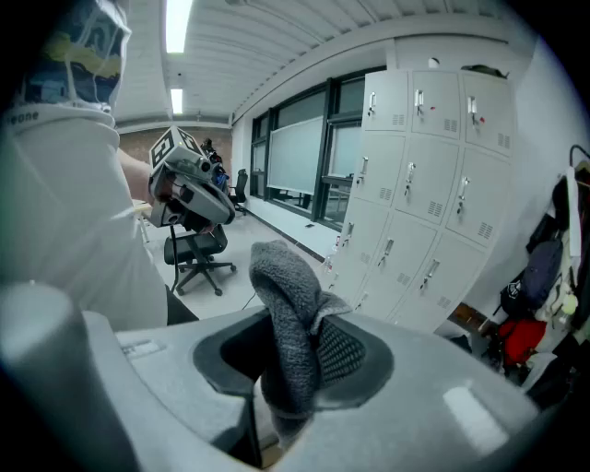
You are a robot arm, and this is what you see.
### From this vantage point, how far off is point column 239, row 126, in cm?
342.1

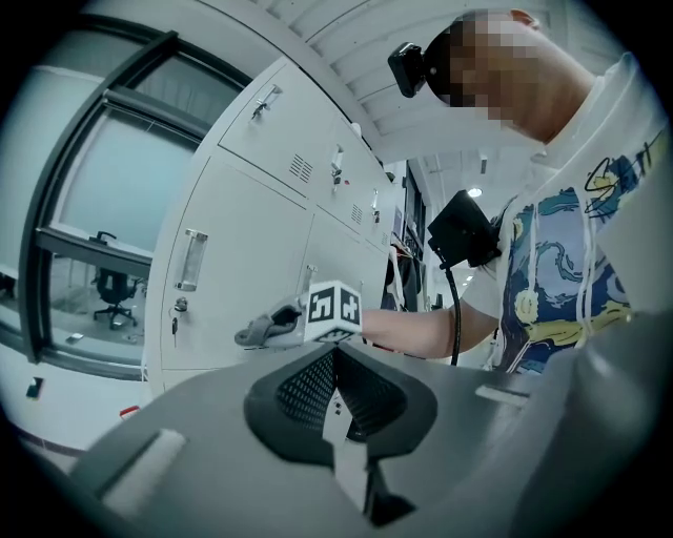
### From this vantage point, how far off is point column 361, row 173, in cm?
62.0

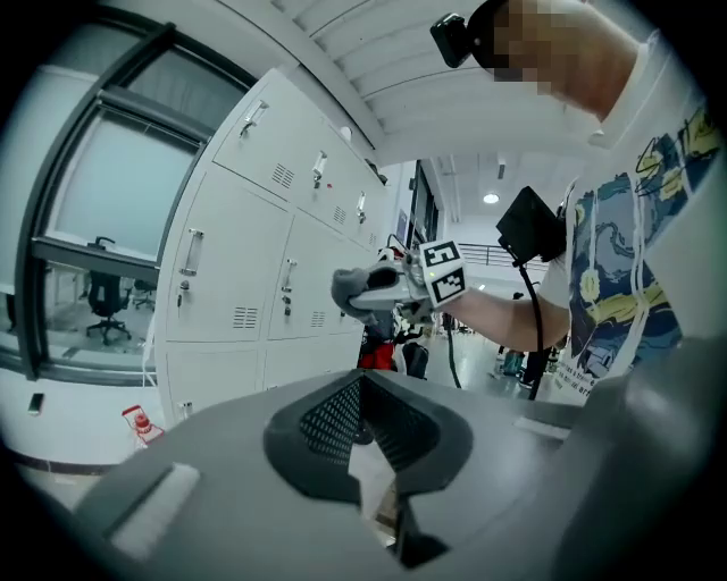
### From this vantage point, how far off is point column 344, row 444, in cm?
7.8

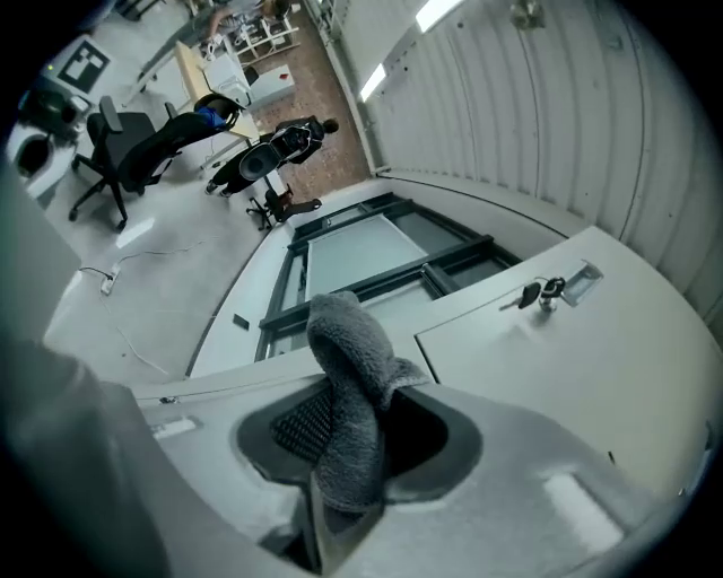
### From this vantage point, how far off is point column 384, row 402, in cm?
8.1

